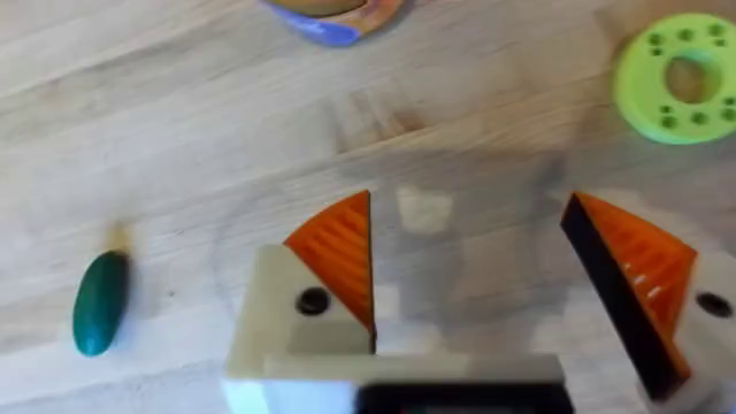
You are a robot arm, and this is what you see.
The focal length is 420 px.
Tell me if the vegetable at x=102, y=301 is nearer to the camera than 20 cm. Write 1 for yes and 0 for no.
0
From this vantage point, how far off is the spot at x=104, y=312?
Looking through the camera, the spot at x=104, y=312 is about 34.4 cm away.
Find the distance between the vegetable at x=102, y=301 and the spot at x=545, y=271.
In the real scene, the vegetable at x=102, y=301 and the spot at x=545, y=271 are separated by 35.6 cm, point to point.
